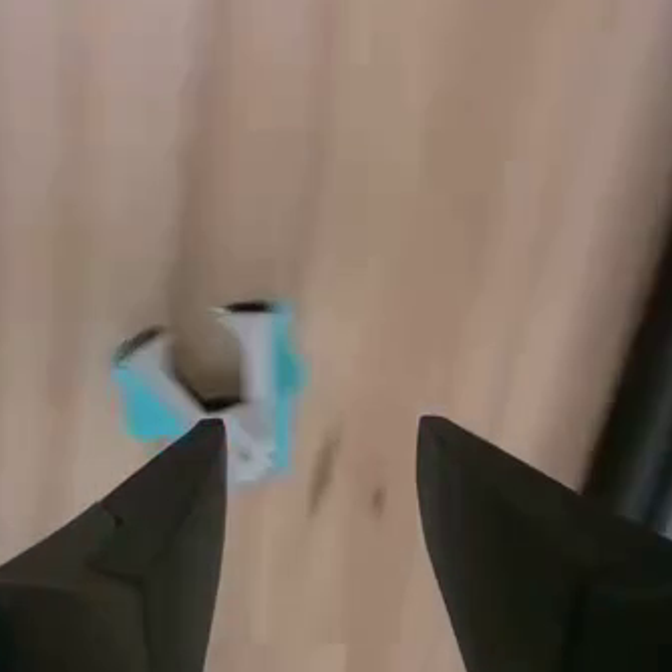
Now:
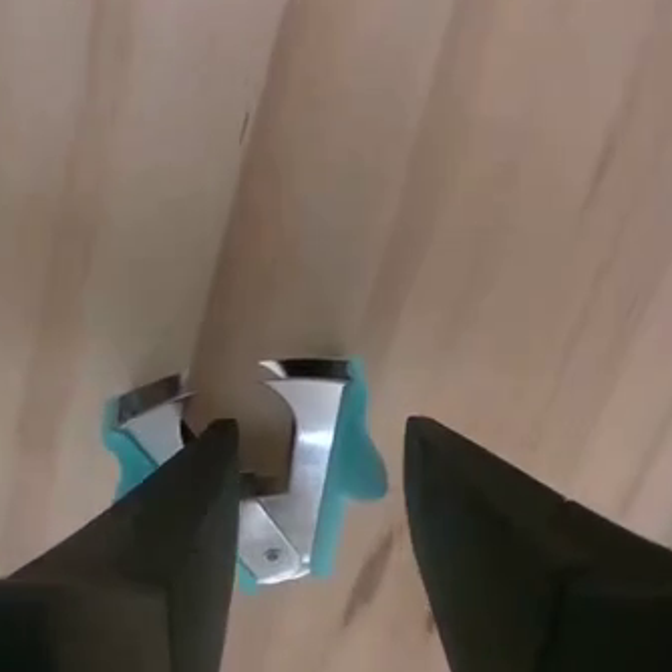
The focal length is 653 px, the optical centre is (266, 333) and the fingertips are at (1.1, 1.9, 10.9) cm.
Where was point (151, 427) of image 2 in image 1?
[143, 359]
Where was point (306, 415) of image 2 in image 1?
[250, 341]
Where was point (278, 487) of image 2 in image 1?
[241, 399]
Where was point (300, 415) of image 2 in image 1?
[246, 341]
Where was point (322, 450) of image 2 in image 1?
[267, 366]
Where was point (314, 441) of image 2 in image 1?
[260, 359]
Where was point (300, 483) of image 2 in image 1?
[255, 394]
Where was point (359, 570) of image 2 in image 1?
[313, 468]
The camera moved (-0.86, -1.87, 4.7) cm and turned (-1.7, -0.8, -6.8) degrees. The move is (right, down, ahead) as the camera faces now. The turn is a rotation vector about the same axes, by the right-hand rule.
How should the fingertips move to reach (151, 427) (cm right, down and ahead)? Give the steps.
In image 1: (143, 359)
Lens distortion: small
With the camera's turn undone = (143, 359) rotated by (1.7, 0.8, 6.8) degrees = (151, 325)
Parallax in y = 325 − 427 = -102 px
Pixels from centre = 325 − 333 = -8 px
Depth = (focal length × move down − pixels from centre × move ahead) / parallax = (653 × (-1.87) − (-8) × 4.7) / (-102) = (-1221.11 − (-37.6)) / (-102) = -1183.51 / (-102) = 11.6 cm
Right of the camera = (x − centre x) × depth / focal length = (151 − 266) × 11.6 / 653 = -2.0 cm
Down from the camera = (y − centre y) × depth / focal length = (427 − 333) × 11.6 / 653 = 1.7 cm
From the fingertips = (right, down, depth) − fingertips = (-2.0, 1.7, 11.6) − (1.1, 1.9, 10.9) = (-3.1, -0.2, 0.7) cm
Between the fingers? maybe
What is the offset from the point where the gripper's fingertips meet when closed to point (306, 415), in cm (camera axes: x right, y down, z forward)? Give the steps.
In image 1: (250, 341)
Lens distortion: small
With the camera's turn undone = (250, 341) rotated by (1.7, 0.8, 6.8) degrees = (259, 320)
Parallax in y = 320 − 415 = -95 px
Pixels from centre = 320 − 333 = -13 px
Depth = (focal length × move down − pixels from centre × move ahead) / parallax = (653 × (-1.87) − (-13) × 4.7) / (-95) = (-1221.11 − (-61.1)) / (-95) = -1160.01 / (-95) = 12.2 cm
Right of the camera = (x − centre x) × depth / focal length = (306 − 266) × 12.2 / 653 = 0.7 cm
Down from the camera = (y − centre y) × depth / focal length = (415 − 333) × 12.2 / 653 = 1.5 cm
From the fingertips = (right, down, depth) − fingertips = (0.7, 1.5, 12.2) − (1.1, 1.9, 10.9) = (-0.4, -0.4, 1.3) cm
Between the fingers? maybe
